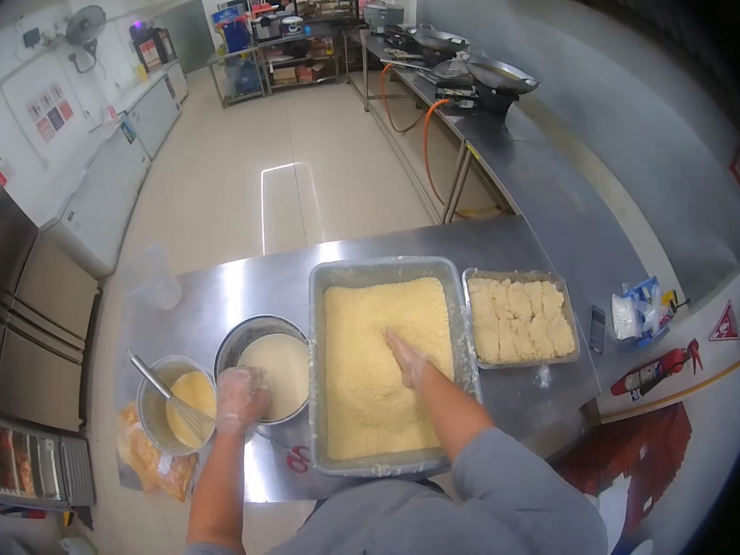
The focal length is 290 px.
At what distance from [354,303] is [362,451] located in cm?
35.3

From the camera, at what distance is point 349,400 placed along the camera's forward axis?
1.876 feet

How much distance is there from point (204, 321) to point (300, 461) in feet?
1.682

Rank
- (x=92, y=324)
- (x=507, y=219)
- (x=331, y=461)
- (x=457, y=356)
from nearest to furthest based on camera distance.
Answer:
(x=331, y=461) → (x=457, y=356) → (x=507, y=219) → (x=92, y=324)

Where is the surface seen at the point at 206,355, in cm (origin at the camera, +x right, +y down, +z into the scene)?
(-46.9, 22.8, 70.3)

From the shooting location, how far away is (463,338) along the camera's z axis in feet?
1.907

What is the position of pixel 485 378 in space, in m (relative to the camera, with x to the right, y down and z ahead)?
(0.300, 0.251, 0.650)

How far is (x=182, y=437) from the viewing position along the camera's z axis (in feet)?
1.734

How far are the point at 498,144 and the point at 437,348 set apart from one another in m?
1.461

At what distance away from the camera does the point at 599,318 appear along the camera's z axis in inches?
29.94

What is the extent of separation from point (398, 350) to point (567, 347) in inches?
21.26

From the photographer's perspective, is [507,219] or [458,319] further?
[507,219]

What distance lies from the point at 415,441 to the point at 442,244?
0.606 m

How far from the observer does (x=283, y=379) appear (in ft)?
2.134

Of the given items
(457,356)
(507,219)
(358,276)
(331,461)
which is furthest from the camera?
(507,219)

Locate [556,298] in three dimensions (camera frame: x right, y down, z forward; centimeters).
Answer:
(60.2, 6.4, 76.9)

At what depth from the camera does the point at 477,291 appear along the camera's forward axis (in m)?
0.779

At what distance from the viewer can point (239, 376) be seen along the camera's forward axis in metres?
0.492

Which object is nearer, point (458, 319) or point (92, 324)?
point (458, 319)

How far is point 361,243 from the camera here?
3.473ft

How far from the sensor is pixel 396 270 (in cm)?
67.8

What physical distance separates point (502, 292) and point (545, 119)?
1181mm

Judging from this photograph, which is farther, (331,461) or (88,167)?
(88,167)
